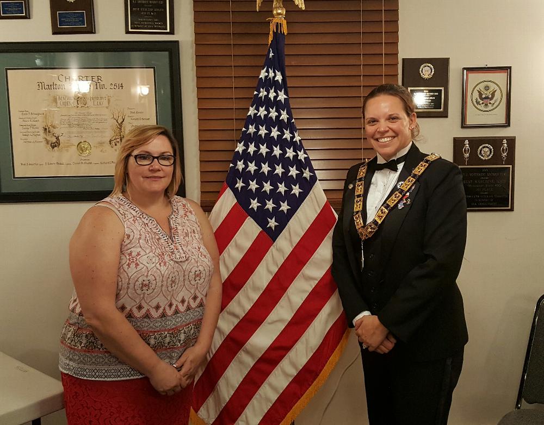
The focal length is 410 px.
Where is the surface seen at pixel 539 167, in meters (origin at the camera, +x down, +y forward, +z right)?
(-0.22, 1.97, 1.29)

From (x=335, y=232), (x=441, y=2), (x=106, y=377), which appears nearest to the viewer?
(x=106, y=377)

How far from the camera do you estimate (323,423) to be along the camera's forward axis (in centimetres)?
208

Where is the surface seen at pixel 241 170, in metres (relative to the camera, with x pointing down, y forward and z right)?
(-0.18, 1.74, -0.13)

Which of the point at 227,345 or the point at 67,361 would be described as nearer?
the point at 67,361

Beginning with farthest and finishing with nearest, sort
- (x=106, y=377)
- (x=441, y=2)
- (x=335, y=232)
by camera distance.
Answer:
(x=441, y=2), (x=335, y=232), (x=106, y=377)

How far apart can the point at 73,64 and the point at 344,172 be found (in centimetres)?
138

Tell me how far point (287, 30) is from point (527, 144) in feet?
4.17

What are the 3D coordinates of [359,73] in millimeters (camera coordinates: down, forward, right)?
(-658, 1922, 412)

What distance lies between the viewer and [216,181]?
6.47 ft

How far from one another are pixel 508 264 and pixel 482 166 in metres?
0.51

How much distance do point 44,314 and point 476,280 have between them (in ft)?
7.08

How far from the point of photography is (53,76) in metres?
1.91

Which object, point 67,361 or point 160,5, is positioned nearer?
point 67,361

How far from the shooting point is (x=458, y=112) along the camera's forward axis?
1.96m

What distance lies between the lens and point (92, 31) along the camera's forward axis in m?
1.90

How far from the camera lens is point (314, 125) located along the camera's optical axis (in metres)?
1.95

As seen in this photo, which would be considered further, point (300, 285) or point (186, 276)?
point (300, 285)

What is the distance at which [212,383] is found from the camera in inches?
68.2

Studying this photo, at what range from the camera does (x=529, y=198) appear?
6.50 ft

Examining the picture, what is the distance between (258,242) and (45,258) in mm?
1111

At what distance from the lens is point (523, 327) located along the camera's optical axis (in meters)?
2.03

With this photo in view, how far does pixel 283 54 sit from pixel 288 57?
0.21 metres
